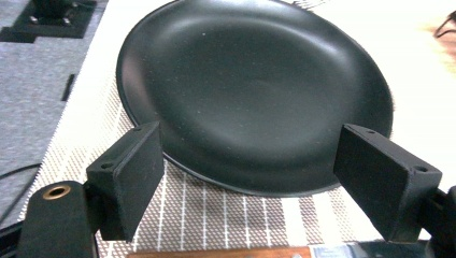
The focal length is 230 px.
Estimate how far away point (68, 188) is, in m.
0.063
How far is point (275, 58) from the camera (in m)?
0.220
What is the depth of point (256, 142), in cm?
16.9
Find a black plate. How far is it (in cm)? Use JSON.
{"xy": [251, 77], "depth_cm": 20.4}
